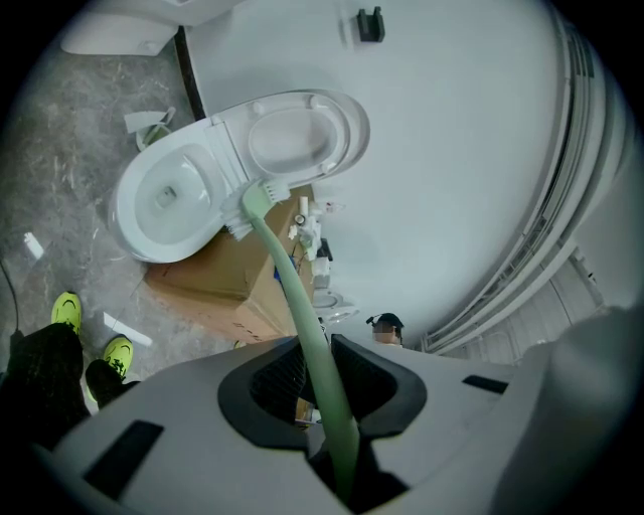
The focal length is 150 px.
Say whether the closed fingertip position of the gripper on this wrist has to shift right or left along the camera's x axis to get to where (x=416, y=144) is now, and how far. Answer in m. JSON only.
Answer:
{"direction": "right", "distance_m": 0.492}

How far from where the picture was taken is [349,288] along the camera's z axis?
1.55 m

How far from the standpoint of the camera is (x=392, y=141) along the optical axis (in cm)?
63.2

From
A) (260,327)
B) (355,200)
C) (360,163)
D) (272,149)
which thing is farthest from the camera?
(355,200)

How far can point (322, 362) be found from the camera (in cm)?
8.9

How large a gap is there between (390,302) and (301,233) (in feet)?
4.82

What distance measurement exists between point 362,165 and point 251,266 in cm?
77.5

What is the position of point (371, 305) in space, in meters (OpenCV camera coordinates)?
(0.606, 0.563, 1.767)

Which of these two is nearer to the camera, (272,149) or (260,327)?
(260,327)

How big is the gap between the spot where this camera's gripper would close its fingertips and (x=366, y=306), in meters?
1.85

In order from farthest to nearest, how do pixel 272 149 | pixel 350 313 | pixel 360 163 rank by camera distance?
pixel 350 313
pixel 360 163
pixel 272 149

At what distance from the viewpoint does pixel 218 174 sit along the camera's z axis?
1.691 feet

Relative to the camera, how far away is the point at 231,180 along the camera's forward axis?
1.849 ft

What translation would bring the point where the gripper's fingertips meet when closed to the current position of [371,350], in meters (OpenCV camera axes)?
(0.021, -0.001, -0.032)

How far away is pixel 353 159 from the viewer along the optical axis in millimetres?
613

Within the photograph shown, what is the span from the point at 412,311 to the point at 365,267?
117.5 centimetres

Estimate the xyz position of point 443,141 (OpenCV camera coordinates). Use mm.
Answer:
(656, -643, 564)

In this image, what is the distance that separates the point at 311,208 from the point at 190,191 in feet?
2.01

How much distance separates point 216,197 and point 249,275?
1.364 ft

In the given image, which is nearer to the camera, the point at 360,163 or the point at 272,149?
the point at 272,149

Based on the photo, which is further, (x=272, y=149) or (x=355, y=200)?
(x=355, y=200)

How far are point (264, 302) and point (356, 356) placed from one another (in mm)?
391

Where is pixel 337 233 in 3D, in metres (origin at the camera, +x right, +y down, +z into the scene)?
(0.112, -0.189, 1.098)

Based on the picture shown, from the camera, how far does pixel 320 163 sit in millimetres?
584

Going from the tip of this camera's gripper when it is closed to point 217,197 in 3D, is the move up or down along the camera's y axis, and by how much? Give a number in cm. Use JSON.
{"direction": "up", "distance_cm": 31.5}

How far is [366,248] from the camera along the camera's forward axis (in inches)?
46.25

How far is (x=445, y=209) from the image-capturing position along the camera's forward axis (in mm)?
852
